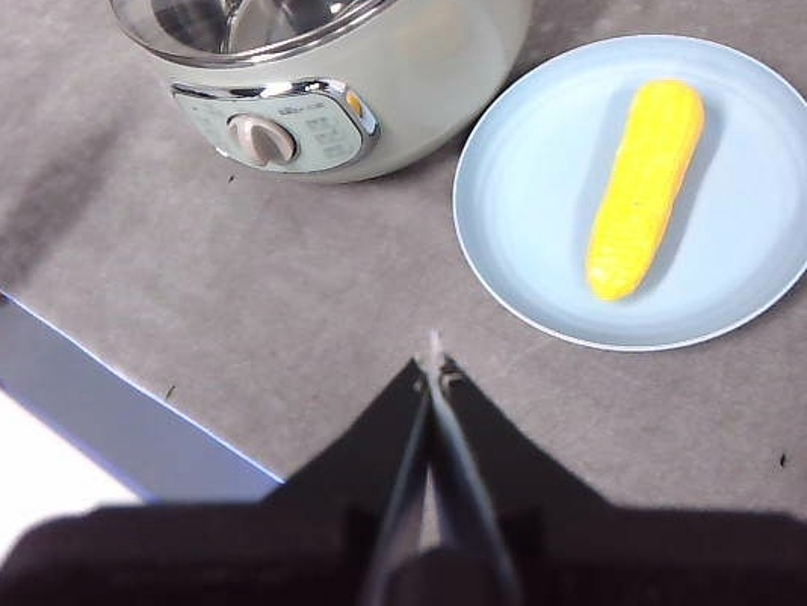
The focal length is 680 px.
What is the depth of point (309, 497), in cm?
7.9
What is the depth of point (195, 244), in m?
0.477
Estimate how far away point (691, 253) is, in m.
0.367
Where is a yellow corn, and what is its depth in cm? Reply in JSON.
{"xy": [664, 129], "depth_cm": 36.5}
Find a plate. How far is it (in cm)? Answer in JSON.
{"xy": [754, 206], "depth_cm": 36.7}
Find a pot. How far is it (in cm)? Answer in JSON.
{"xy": [331, 24], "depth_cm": 33.5}
